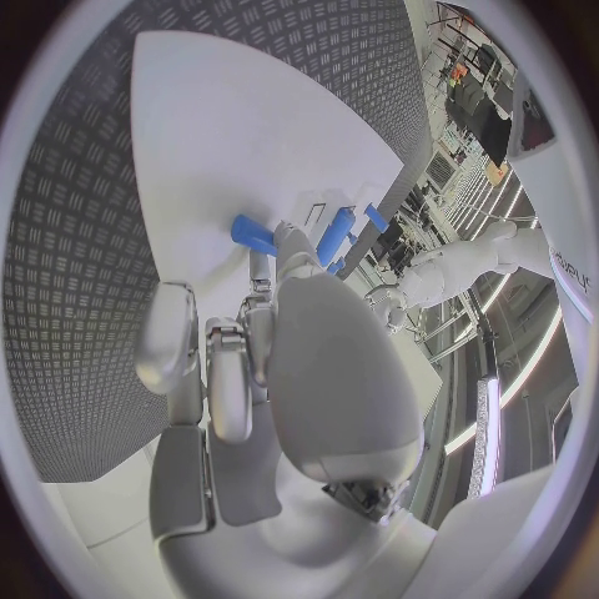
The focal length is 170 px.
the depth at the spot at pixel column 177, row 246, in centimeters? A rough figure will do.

Estimated at 8 cm.

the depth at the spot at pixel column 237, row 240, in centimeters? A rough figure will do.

Estimated at 10 cm.

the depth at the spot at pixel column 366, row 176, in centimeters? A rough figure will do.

Estimated at 18 cm.

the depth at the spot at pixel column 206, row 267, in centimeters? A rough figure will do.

Estimated at 11 cm.

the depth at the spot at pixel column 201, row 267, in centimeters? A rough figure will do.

Estimated at 10 cm.

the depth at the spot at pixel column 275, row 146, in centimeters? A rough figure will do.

Estimated at 8 cm.

